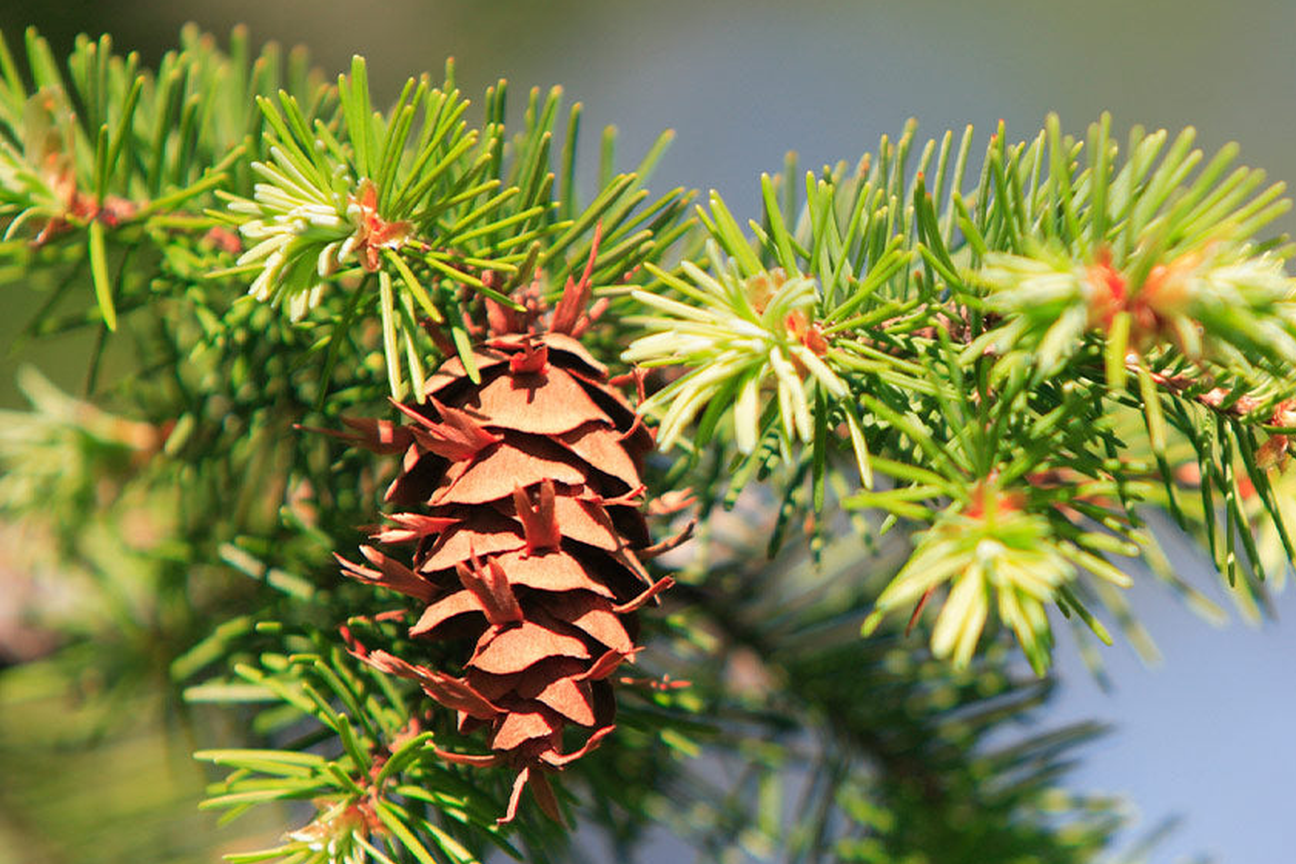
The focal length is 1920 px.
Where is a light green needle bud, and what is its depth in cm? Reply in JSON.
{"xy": [738, 353], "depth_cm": 23.2}
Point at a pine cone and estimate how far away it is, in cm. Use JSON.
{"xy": [518, 541], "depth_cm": 24.4}
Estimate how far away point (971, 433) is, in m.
0.228
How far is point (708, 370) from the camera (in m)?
0.230
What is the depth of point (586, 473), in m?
0.249
